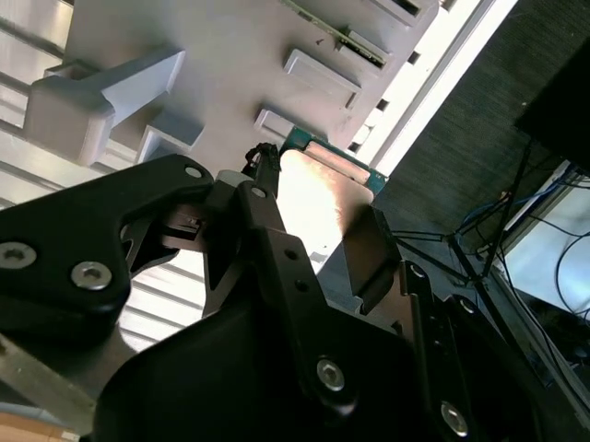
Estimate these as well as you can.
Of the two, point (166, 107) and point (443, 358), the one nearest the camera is point (443, 358).
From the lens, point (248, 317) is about 77 mm away.
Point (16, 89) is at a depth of 283 mm.
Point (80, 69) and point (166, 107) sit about 62 mm from each other.
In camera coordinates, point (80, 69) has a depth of 257 mm.
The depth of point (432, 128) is 1143 mm.
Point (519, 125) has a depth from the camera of 1109 mm.
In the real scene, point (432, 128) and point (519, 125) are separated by 258 mm, point to point.
